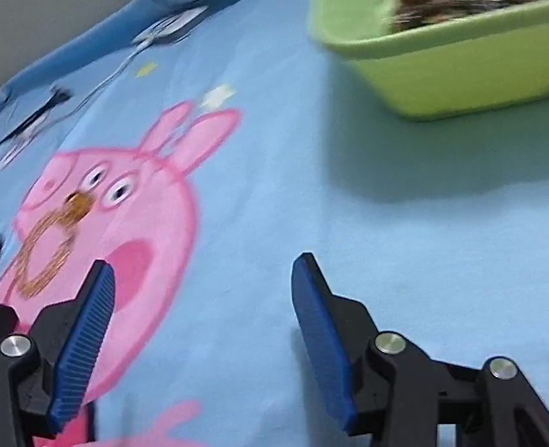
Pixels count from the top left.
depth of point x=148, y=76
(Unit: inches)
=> 14.0 inches
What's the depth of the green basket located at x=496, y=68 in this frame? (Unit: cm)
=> 12.8 centimetres
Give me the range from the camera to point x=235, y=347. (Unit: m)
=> 0.144 metres
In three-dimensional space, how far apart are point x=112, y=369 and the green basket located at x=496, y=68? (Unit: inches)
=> 7.8 inches
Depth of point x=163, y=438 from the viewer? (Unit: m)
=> 0.131 metres
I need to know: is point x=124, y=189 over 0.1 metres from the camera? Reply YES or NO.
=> YES
